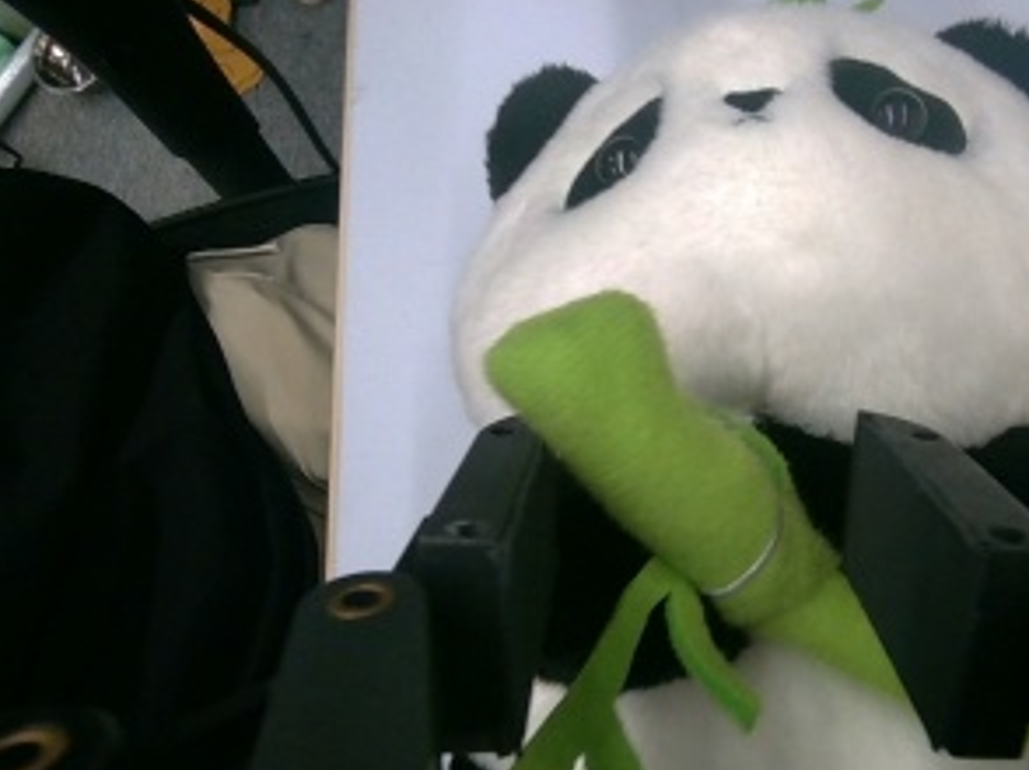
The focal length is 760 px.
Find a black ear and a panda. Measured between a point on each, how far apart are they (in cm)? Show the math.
Black ear: pixel (540, 103), depth ≈ 17.7 cm
Panda: pixel (813, 180), depth ≈ 11.6 cm
Difference across the image ≈ 6.1 cm
Depth difference = 17.7 - 11.6 = 6.1 cm
Straight-line distance = √(difference across the image² + depth difference²) = √(6.1² + 6.1²) = 8.6 cm
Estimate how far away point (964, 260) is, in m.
0.122
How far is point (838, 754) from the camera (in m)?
0.110
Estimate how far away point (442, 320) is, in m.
0.249
